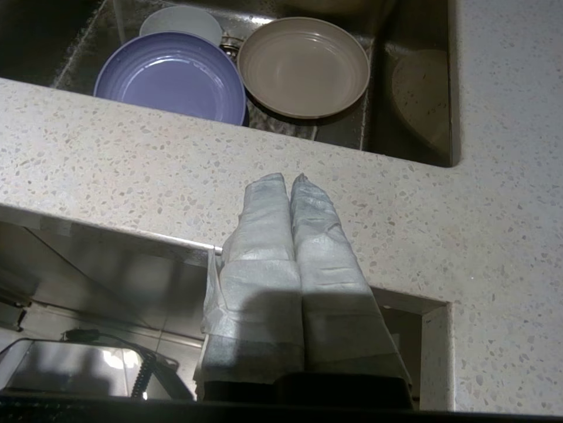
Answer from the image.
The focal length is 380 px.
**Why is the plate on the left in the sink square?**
It isn't square; it's round.

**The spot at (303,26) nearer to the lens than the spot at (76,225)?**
Nope.

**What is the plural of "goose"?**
Geese

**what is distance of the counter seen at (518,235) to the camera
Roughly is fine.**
The depth is 0.27 m.

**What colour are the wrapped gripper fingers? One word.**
White

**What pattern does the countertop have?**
Small scattered speckles

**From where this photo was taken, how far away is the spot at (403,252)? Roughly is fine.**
That's 0.25 m.

